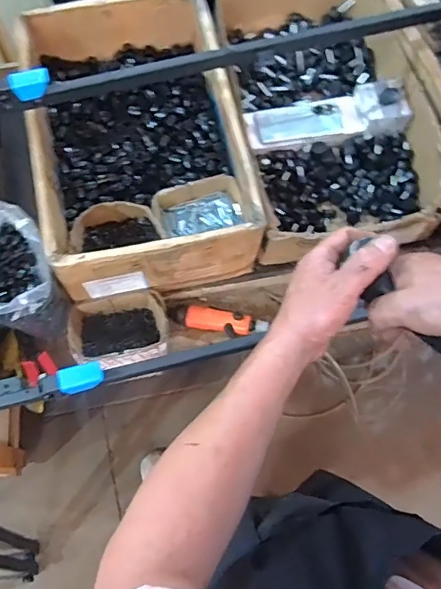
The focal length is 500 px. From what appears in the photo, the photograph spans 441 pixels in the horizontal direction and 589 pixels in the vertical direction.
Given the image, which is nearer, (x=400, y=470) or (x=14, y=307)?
(x=14, y=307)

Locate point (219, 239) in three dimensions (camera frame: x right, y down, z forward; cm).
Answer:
(-0.2, -8.6, 78.3)

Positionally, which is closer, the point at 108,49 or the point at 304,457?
the point at 108,49

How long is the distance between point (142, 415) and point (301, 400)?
1.628ft

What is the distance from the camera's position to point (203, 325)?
923 millimetres

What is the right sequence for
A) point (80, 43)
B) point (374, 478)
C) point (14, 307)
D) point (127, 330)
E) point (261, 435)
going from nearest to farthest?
point (261, 435) → point (14, 307) → point (127, 330) → point (80, 43) → point (374, 478)

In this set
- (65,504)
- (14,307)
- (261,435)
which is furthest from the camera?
(65,504)

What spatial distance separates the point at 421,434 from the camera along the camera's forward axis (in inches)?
62.50

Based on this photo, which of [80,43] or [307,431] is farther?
[307,431]

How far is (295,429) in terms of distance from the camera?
1.531 meters

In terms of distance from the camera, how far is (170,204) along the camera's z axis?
3.052 feet

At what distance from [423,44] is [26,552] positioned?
57.17 inches

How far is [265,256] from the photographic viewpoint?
950 mm

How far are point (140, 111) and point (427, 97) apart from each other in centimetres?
53.9

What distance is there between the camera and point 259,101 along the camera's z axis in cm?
106.1

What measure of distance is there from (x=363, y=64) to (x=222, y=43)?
0.310 m

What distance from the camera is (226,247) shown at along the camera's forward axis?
32.38 inches

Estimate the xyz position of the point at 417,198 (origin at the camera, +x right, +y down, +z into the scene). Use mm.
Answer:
(363, -177, 956)

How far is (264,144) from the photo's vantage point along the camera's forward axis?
3.129 ft

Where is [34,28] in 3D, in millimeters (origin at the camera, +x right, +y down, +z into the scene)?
(-360, -512, 969)

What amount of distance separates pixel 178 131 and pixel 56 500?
3.574 feet

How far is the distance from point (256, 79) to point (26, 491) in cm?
123.9

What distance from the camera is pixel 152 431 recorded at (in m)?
1.480
